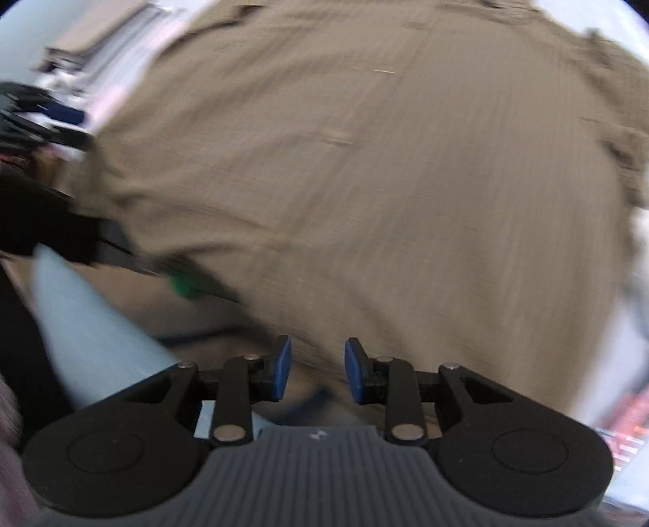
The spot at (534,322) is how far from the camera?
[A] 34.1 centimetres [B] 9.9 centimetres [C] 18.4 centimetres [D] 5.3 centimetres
[C] 18.4 centimetres
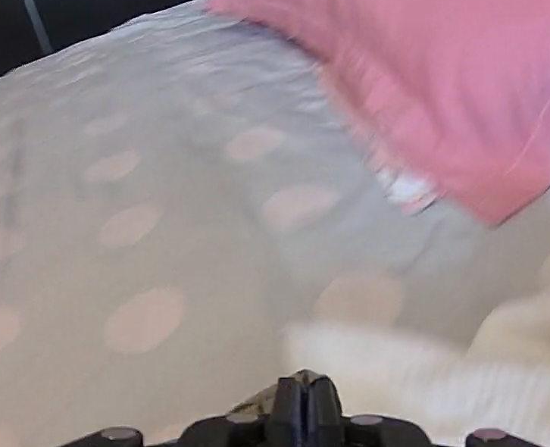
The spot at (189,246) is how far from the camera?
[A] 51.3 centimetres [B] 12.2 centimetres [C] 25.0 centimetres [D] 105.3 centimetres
[A] 51.3 centimetres
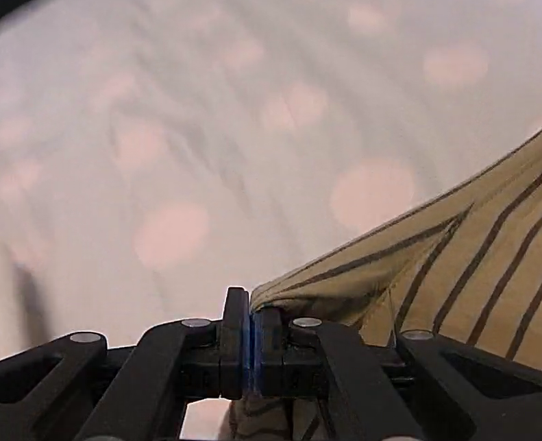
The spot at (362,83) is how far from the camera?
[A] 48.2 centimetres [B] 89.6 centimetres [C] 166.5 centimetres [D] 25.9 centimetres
[A] 48.2 centimetres
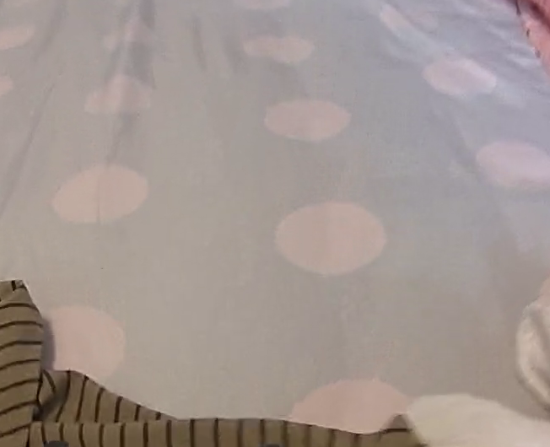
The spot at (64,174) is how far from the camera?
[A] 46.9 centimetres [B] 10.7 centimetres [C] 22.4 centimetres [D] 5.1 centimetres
[A] 46.9 centimetres
